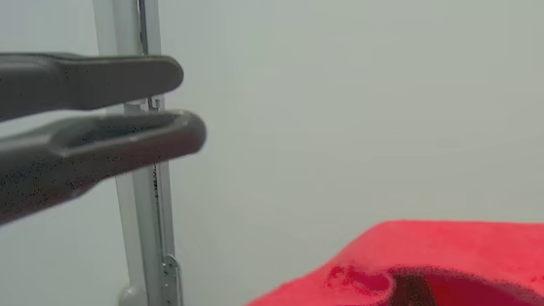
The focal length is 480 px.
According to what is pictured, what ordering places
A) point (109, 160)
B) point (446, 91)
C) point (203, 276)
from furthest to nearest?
point (203, 276)
point (446, 91)
point (109, 160)

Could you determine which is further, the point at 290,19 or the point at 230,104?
the point at 230,104

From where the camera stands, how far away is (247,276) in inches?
31.02

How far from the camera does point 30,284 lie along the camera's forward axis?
625mm

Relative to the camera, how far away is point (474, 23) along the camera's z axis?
0.52 meters

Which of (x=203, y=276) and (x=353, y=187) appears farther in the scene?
(x=203, y=276)

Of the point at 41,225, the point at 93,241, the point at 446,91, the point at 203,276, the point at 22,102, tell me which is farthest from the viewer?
the point at 203,276

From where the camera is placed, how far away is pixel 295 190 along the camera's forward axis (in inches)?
27.66

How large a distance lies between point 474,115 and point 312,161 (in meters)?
0.23

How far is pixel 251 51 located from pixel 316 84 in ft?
0.35

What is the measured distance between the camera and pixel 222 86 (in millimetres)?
733

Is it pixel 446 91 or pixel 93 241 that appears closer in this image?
pixel 446 91

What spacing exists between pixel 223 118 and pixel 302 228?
0.20m

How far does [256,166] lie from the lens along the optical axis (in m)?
0.73

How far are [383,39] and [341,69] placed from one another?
67 millimetres

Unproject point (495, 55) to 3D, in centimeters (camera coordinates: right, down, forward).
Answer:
(24.7, -11.2, 51.6)

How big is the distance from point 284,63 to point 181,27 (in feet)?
0.56

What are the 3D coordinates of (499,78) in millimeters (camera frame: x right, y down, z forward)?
(254, -87, 517)

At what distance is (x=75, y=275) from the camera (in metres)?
0.68

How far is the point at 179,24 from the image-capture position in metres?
0.74

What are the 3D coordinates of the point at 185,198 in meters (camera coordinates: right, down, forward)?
(-0.138, 0.077, 0.826)

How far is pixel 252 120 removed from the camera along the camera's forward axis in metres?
0.72

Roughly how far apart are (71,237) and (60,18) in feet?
0.87
